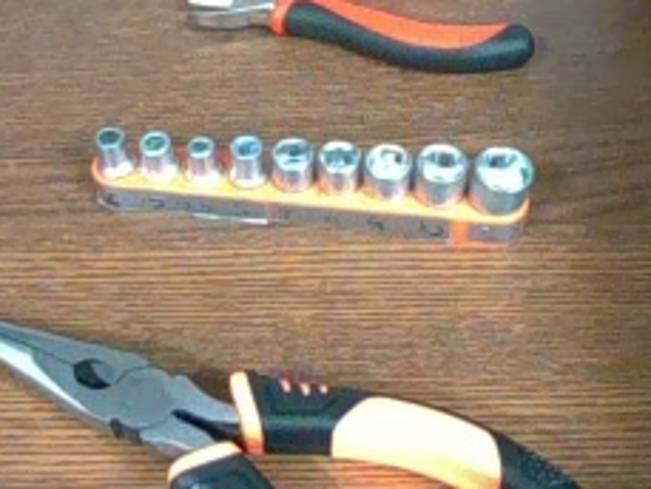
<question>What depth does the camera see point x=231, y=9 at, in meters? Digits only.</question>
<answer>0.31</answer>
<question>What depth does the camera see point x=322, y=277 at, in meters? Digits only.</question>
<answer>0.25</answer>
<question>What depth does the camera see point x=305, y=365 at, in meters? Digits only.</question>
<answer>0.23</answer>
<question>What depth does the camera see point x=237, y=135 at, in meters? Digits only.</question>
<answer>0.29</answer>
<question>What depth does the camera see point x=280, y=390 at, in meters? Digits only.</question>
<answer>0.21</answer>
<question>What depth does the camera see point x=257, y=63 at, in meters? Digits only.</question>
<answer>0.30</answer>
